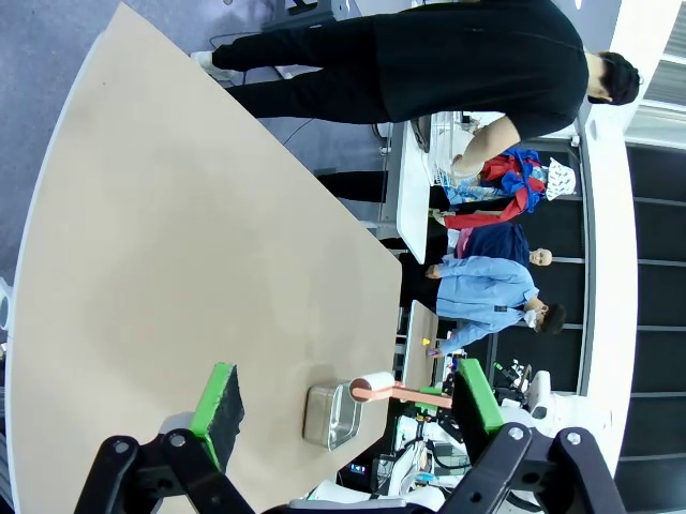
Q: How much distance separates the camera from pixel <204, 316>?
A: 41.5cm
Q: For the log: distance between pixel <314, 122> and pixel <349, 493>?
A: 215.3cm
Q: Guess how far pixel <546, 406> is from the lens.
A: 50.8cm
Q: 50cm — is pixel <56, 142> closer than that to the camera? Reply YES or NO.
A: YES
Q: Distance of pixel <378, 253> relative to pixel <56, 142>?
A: 88.5cm
